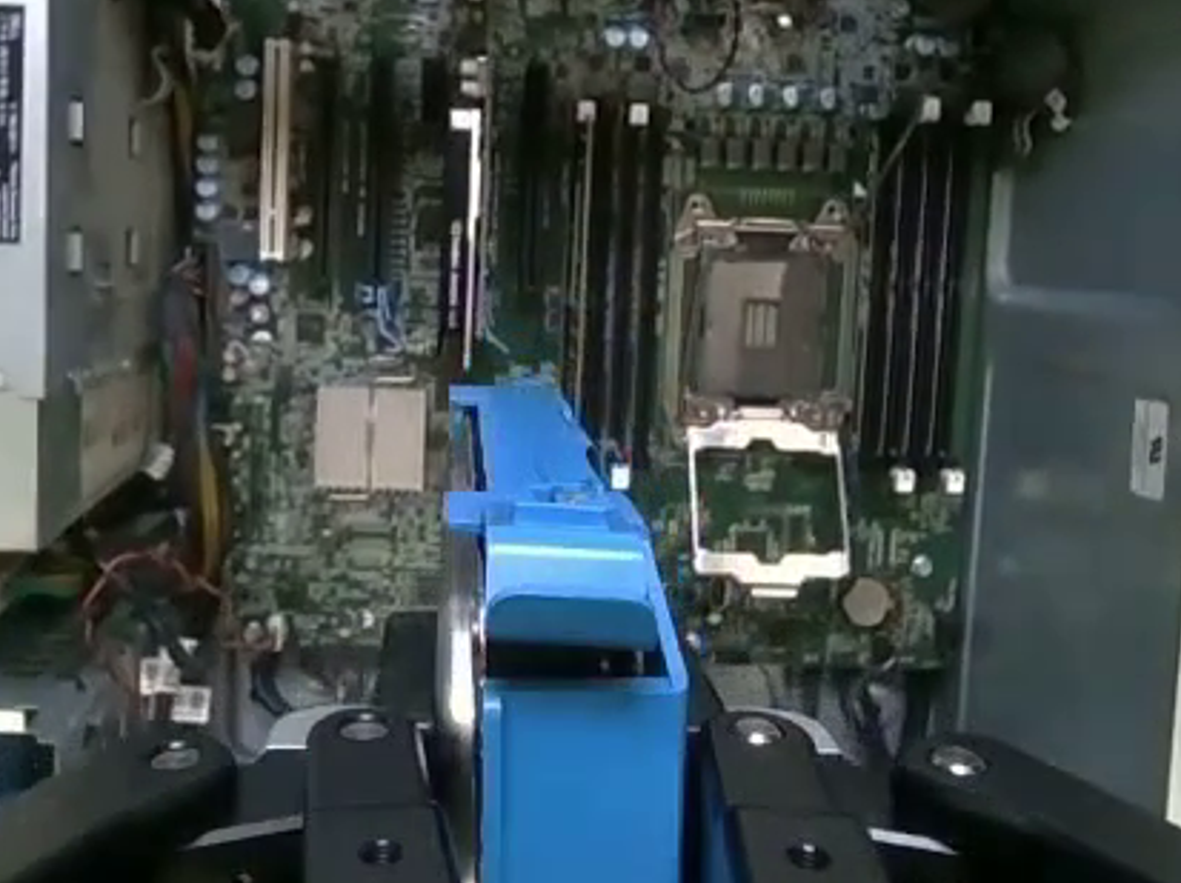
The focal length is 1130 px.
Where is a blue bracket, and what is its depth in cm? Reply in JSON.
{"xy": [579, 750], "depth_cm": 11.0}
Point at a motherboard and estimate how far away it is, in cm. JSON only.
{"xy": [687, 201], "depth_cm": 44.7}
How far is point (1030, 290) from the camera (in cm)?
42.9
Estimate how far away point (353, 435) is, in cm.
44.7
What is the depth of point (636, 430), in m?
0.45
